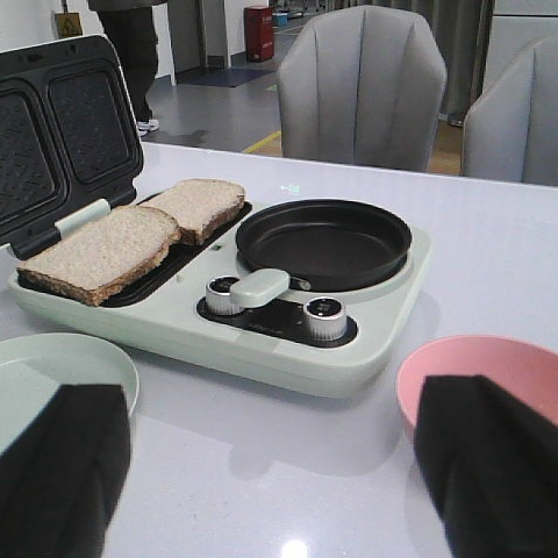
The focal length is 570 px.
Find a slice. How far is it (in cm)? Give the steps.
Position in the image: (116, 249)
Opposite edges: (49, 290), (171, 217)
Apparent size = √((171 - 49)² + (290 - 217)²) = 142 px
Physical size ≈ 13.4 cm
Distance = focal length × physical size / apparent size = 570 × 13.4 / 142 = 53.8 cm
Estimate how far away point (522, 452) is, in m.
0.081
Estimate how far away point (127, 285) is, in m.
0.500
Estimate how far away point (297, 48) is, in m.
1.717
